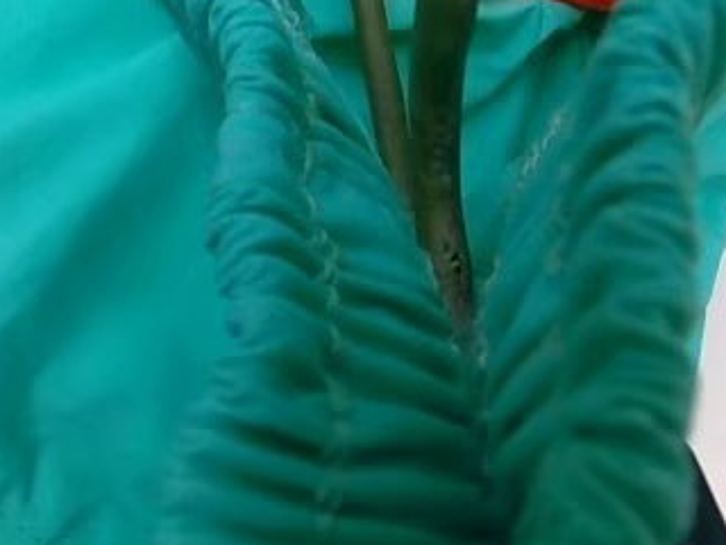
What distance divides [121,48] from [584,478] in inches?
3.51

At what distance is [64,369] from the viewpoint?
0.393 ft

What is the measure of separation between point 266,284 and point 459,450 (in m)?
0.020

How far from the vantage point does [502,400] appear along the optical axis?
0.071 m

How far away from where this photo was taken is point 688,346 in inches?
2.74

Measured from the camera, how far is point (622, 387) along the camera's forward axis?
0.065 m

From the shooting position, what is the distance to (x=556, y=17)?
10.6 cm

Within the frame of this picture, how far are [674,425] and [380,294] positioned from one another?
0.023m

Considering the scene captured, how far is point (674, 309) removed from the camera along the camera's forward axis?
67 millimetres

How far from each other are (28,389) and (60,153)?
32 mm

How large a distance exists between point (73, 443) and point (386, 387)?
64 millimetres

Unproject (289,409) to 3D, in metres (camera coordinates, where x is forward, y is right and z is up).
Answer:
(0.069, -0.006, -0.010)

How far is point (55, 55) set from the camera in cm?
12.2

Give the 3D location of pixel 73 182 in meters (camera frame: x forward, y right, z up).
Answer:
(0.119, -0.039, 0.012)

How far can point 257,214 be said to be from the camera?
0.068m

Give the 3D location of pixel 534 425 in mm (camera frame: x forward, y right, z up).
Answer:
(69, 13, -11)

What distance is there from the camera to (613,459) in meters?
0.063
